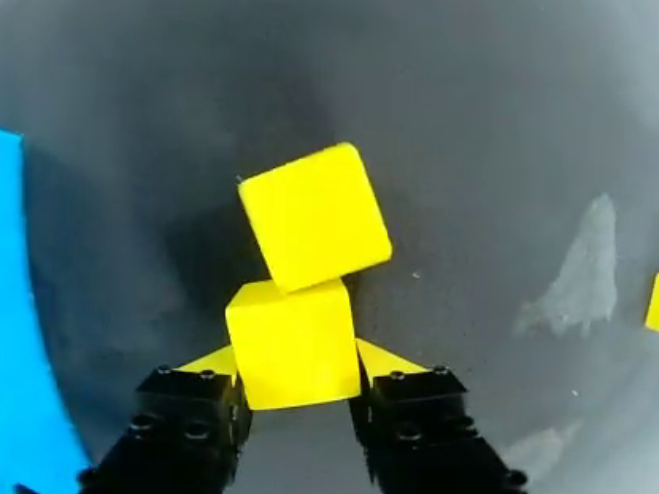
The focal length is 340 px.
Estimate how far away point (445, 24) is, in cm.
10.4
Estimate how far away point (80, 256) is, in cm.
11.2
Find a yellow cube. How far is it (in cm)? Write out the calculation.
Location: (312, 208)
Edges: (295, 162), (337, 277)
Span in pixels = sqrt((337 - 295)**2 + (277 - 162)**2) = 122 px
Physical span ~ 2.9 cm
Distance = focal length * physical span / span in pixels = 340 * 2.9 / 122 = 8.1 cm
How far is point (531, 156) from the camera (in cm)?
10.4
